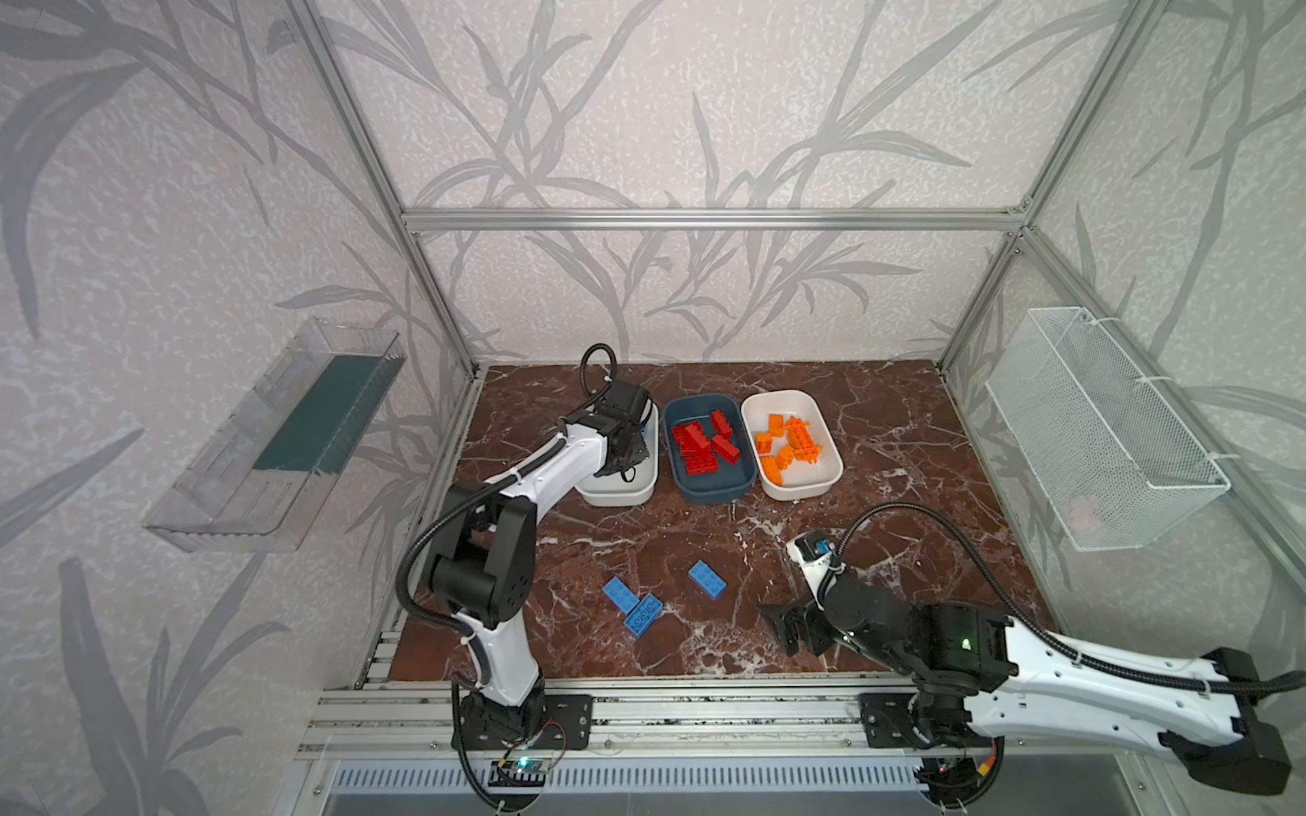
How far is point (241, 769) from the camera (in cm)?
64.1
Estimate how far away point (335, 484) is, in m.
0.642
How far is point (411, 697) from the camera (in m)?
0.786
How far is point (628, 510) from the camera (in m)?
0.978
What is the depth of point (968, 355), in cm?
119.2
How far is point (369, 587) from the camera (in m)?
0.900
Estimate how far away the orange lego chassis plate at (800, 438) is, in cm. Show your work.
Actual size ~ 11.3 cm
Edges: (789, 415), (812, 462)
Size in the image = sqrt((812 - 789)**2 + (462 - 415)**2) = 52 px
Focal length ~ 500 px
Depth = focal length * actual size / size in the image = 500 * 11.3 / 52 = 108.7 cm
